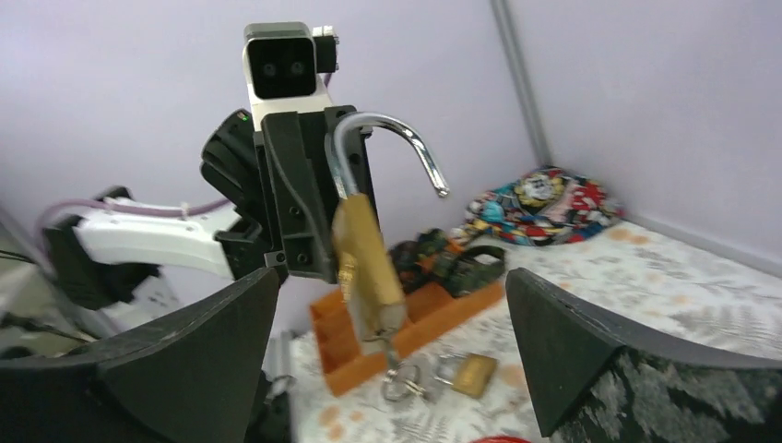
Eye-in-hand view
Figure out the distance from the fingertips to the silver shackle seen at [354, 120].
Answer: ~132 mm.
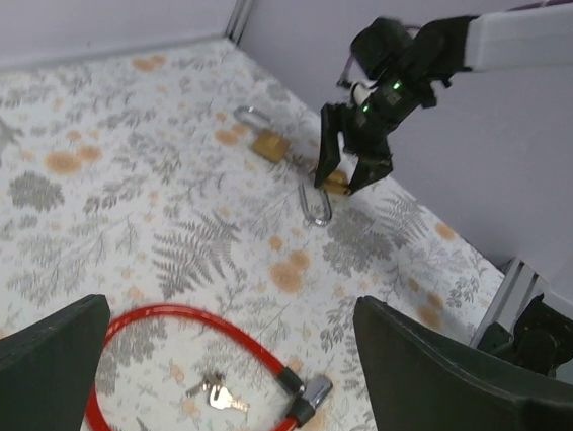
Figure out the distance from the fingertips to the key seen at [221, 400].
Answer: ~306 mm.
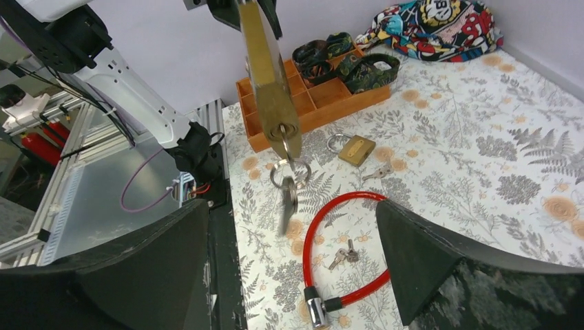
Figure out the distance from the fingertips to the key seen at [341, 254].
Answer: ~387 mm.
